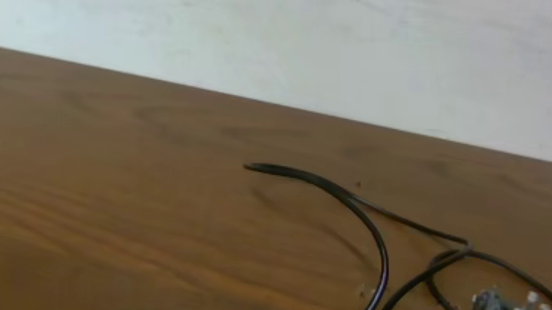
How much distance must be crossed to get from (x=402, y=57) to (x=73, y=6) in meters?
0.412

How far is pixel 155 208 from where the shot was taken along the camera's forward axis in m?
0.390

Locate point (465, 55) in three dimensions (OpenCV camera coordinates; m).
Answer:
(0.204, -0.109, 0.559)

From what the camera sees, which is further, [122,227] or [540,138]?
[540,138]

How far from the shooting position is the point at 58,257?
32.1cm

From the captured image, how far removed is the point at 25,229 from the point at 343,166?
309 mm

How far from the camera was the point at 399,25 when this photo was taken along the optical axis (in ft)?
1.821

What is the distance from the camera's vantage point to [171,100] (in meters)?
0.575

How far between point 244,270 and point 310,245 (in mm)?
66

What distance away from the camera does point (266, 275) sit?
0.348 metres

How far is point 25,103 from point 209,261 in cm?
31.0

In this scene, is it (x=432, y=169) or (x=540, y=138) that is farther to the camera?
(x=540, y=138)

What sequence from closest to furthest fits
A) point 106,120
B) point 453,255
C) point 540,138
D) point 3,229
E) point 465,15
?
point 3,229, point 453,255, point 106,120, point 465,15, point 540,138

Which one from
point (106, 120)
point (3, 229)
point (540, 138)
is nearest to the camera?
point (3, 229)

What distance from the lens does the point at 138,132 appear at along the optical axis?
49.2cm

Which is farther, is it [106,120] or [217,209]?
[106,120]

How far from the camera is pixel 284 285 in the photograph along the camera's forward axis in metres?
0.343

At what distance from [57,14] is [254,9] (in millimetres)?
265

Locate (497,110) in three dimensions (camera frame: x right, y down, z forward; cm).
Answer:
(24.8, -5.0, 58.1)

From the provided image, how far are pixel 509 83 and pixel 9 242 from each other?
1.728ft

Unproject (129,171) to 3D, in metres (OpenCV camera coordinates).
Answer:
(-0.134, 0.015, 0.429)

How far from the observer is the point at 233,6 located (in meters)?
0.571

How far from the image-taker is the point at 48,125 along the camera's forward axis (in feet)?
1.554
